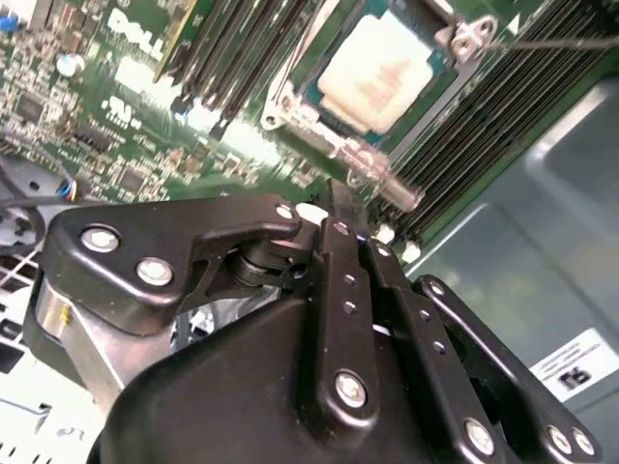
Operator: What depth does the camera see the spot at pixel x=256, y=44 at? Reply in plain English.
Robot: Depth: 175 mm.
Operator: Distance, the spot at pixel x=478, y=203 to the spot at pixel x=72, y=311? Reply in plain English.
Robot: Roughly 205 mm in a straight line.
Operator: I want to know how far the spot at pixel x=72, y=311 is from the camera. Reply in plain English.
Robot: I'd estimate 69 mm.
Operator: Checking: how far is the spot at pixel x=440, y=123 from my camera right now? Reply in plain English.
Robot: Estimated at 196 mm.
Operator: Is the gap between the camera and the spot at pixel x=352, y=223 smaller than 80 mm? True or false?
Robot: false
Operator: Next: depth of the spot at pixel x=478, y=203 minus depth of the spot at pixel x=382, y=84. Reply in plain English.
Robot: By about 37 mm.
Operator: camera to the spot at pixel x=264, y=104 distance pls
Reply in plain English.
Robot: The spot at pixel x=264, y=104 sits about 192 mm away.
